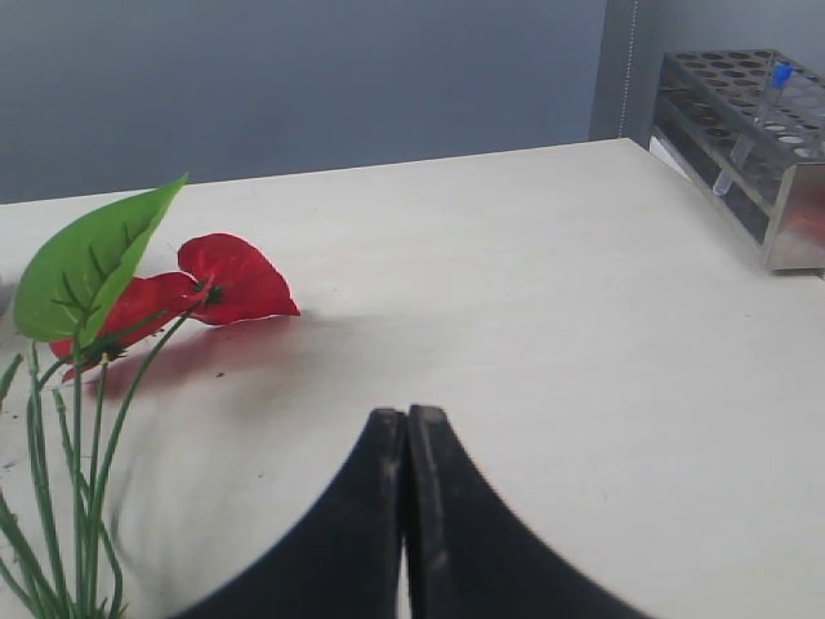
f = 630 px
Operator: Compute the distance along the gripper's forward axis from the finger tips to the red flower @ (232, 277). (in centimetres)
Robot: Roughly 27.8cm.
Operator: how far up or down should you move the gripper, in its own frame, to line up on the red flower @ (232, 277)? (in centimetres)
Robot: Down: 6.5cm.
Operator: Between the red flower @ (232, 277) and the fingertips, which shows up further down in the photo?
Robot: The fingertips.
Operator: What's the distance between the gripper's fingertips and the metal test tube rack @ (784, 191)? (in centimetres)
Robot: Roughly 44.3cm.
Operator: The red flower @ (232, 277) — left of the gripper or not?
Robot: Yes.
